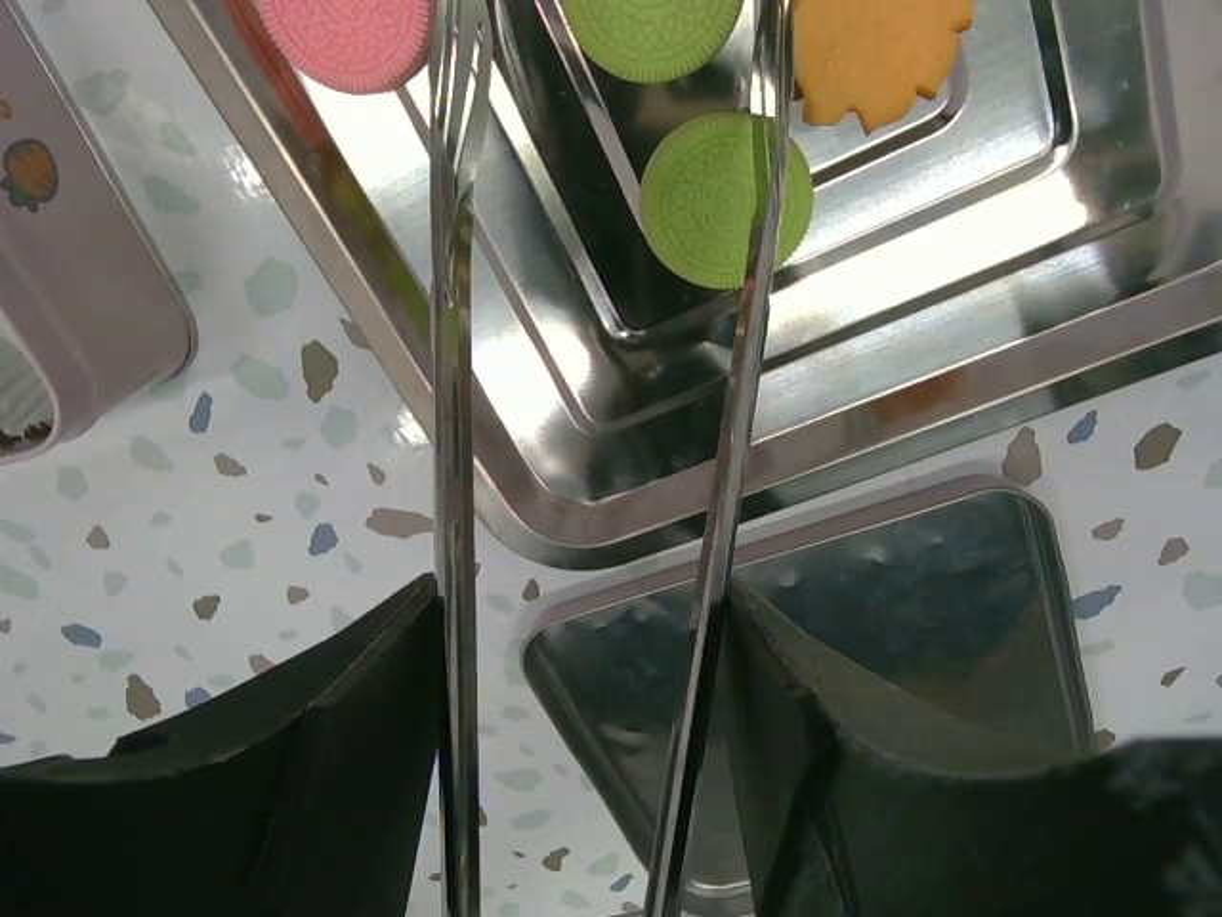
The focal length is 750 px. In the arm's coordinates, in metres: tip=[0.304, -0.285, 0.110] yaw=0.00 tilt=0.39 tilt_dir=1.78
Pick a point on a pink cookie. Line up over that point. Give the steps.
Pink cookie: pixel (358, 46)
Spot straight below the gripper: (619, 408)
Gap right in the picture ≈ -0.066 m
Gap up in the picture ≈ 0.099 m
Picture right, in the arm's axes = (cos(yaw), sin(yaw)) = (cos(0.00), sin(0.00)) = (1.000, 0.000)
Picture up, in the arm's axes = (-sin(yaw), cos(yaw)) = (0.000, 1.000)
Move = gap right · picture right + gap up · picture up = -0.066 · (1.000, 0.000) + 0.099 · (0.000, 1.000) = (-0.066, 0.099) m
New position = tip + move = (0.304, -0.285) + (-0.066, 0.099) = (0.238, -0.186) m
Length of the move = √((-0.066)² + 0.099²) = 0.119 m
Lined up before the move (within 0.02 m)? 0.119 ≥ 0.02, so no
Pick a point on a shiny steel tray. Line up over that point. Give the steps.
Shiny steel tray: pixel (936, 587)
Spot straight below the gripper: (619, 408)
Gap right in the picture ≈ 0.109 m
Gap up in the picture ≈ -0.062 m
Picture right, in the arm's axes = (cos(yaw), sin(yaw)) = (cos(0.00), sin(0.00)) = (1.000, 0.000)
Picture up, in the arm's axes = (-sin(yaw), cos(yaw)) = (0.000, 1.000)
Move = gap right · picture right + gap up · picture up = 0.109 · (1.000, 0.000) + (-0.062) · (0.000, 1.000) = (0.109, -0.062) m
New position = tip + move = (0.304, -0.285) + (0.109, -0.062) = (0.413, -0.347) m
Length of the move = √(0.109² + (-0.062)²) = 0.125 m
Lined up before the move (within 0.02 m)? 0.125 ≥ 0.02, so no
